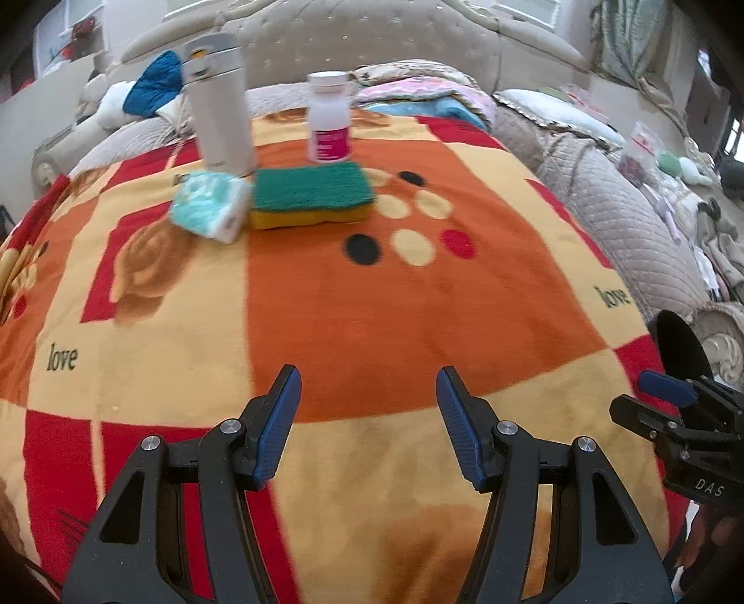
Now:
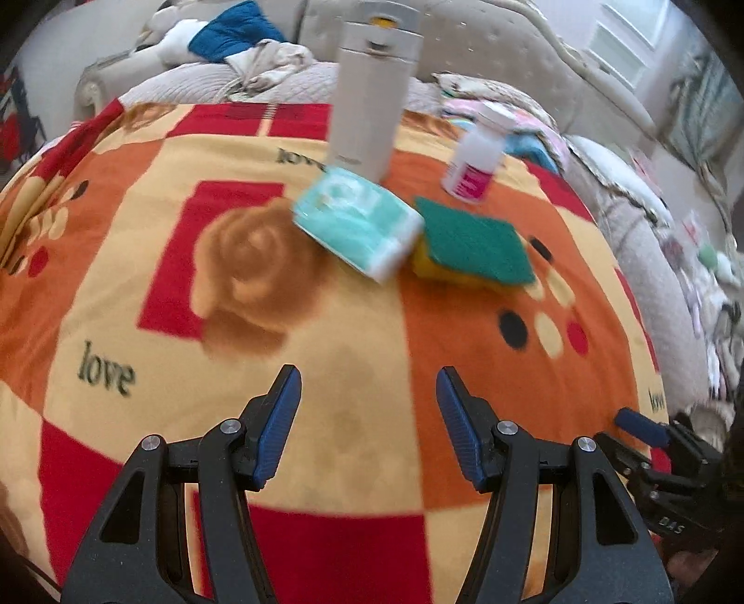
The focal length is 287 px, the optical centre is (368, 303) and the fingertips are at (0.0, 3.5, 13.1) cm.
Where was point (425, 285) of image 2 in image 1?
[269, 234]
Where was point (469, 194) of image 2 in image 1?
[330, 156]
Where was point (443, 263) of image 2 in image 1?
[264, 207]
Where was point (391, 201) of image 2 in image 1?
[224, 178]
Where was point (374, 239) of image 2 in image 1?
[213, 210]
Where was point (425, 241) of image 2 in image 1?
[252, 197]
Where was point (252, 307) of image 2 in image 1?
[144, 286]
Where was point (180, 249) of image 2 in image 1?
[106, 265]
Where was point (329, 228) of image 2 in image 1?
[186, 215]
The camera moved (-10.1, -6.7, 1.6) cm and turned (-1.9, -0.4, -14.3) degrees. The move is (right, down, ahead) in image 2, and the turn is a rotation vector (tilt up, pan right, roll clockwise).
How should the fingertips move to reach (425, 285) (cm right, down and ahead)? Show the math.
In image 1: (269, 234)
Lens distortion: small
With the camera's turn undone = (269, 234) rotated by (1.9, 0.4, 14.3) degrees = (292, 202)
Parallax in x = 292 - 425 = -133 px
Pixels from centre = 292 - 368 = -76 px
Depth = (focal length · move right - pixels from centre · move ahead) / parallax = (287 · (-10.1) - (-76) · 1.6) / (-133) = (-2898.7 - (-121.6)) / (-133) = -2777.1 / (-133) = 20.9 cm
Right of the camera = (x - centre x) · depth / focal length = (425 - 368) · 20.9 / 287 = 4.2 cm
Down from the camera = (y - centre y) · depth / focal length = (285 - 303) · 20.9 / 287 = -1.3 cm
Offset = (right, down, depth) - fingertips = (4.2, -1.3, 20.9) - (0.0, 3.5, 13.1) = (4.2, -4.8, 7.8) cm
If I closed now, would that point be between the fingertips? no
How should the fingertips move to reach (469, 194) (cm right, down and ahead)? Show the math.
In image 1: (330, 156)
Lens distortion: too large to triangulate
Depth by eye ≈ 26.5 cm
Right of the camera ≈ 10.3 cm
Down from the camera ≈ -11.1 cm
Offset = (right, down, depth) - fingertips = (10.3, -11.1, 26.5) - (0.0, 3.5, 13.1) = (10.3, -14.6, 13.4) cm
If I closed now, would that point be between the fingertips? no
